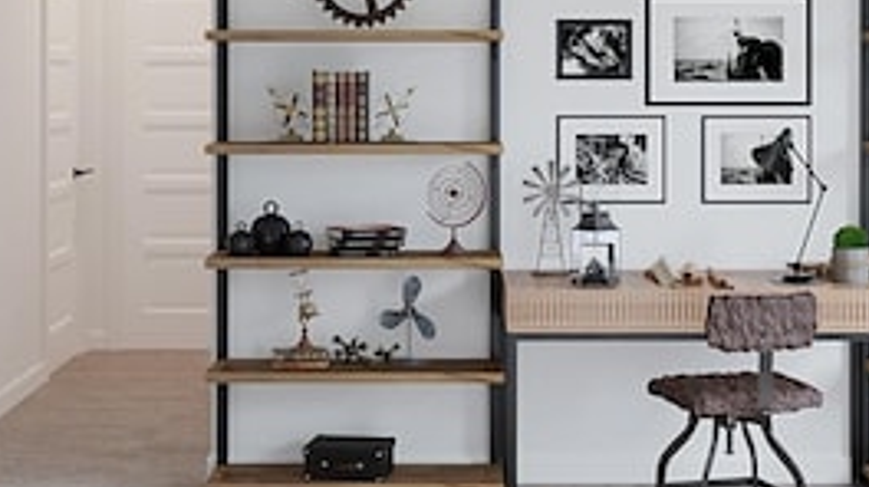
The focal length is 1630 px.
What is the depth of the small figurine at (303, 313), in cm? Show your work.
Endpoints: (291, 272), (311, 366)
Real span: about 34.0 cm
Span in pixels = sqrt((311 - 291)^2 + (366 - 272)^2) = 96 px
Distance from the camera = focal length * real span / span in pixels = 1630 * 34.0 / 96 = 577.3 cm
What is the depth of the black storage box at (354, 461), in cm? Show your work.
Endpoints: (302, 457), (394, 460)
Real span: about 31.5 cm
Span in pixels = sqrt((394 - 302)^2 + (460 - 457)^2) = 92 px
Distance from the camera = focal length * real span / span in pixels = 1630 * 31.5 / 92 = 558.1 cm
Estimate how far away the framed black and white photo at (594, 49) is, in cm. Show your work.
Endpoints: (554, 49), (633, 49)
Real span: about 28.3 cm
Span in pixels = 633 - 554 = 79 px
Distance from the camera = focal length * real span / span in pixels = 1630 * 28.3 / 79 = 583.9 cm
